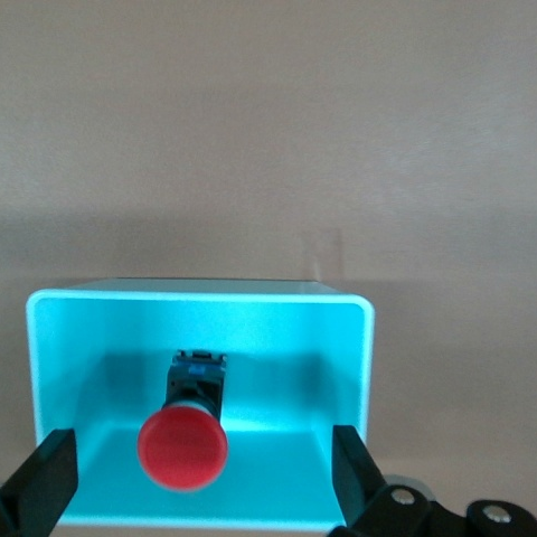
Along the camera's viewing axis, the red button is 7.2 inches out.
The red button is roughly 1.5 inches across.
